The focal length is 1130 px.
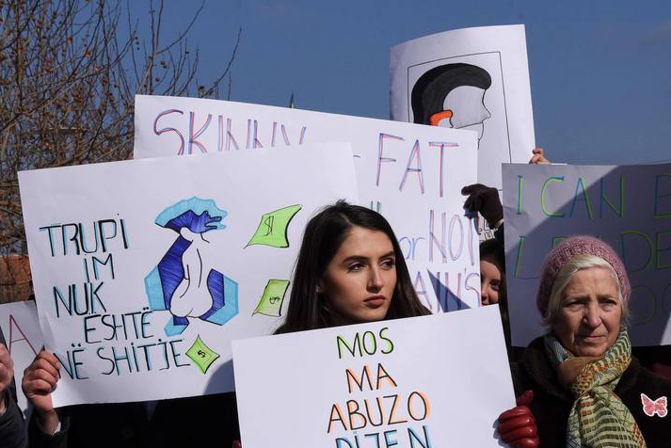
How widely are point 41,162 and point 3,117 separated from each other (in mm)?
964

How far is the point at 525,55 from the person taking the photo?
580 centimetres

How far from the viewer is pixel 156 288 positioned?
12.2 feet

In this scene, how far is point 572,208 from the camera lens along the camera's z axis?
15.5 feet

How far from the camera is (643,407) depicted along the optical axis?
333 centimetres

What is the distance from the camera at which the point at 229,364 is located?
367 cm

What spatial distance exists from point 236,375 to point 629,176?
2.34 meters

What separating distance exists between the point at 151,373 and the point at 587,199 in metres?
2.09

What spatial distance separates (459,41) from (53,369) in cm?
305

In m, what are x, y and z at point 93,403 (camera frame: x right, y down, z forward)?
(-0.77, 0.57, 3.64)

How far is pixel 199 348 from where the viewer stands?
144 inches

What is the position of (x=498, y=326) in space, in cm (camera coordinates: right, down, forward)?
(45, 28, 311)

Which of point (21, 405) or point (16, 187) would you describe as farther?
point (16, 187)

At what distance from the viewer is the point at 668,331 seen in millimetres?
4606

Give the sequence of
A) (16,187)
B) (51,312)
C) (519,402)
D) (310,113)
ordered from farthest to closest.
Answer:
1. (16,187)
2. (310,113)
3. (51,312)
4. (519,402)

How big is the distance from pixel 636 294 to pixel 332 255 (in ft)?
5.66

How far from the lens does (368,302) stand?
11.3 ft

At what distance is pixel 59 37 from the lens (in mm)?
10205

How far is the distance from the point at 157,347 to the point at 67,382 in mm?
296

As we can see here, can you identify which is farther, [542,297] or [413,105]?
[413,105]

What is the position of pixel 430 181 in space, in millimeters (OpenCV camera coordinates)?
(382, -172, 4539)

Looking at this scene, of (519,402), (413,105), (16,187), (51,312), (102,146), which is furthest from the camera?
(102,146)

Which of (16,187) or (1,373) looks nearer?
(1,373)
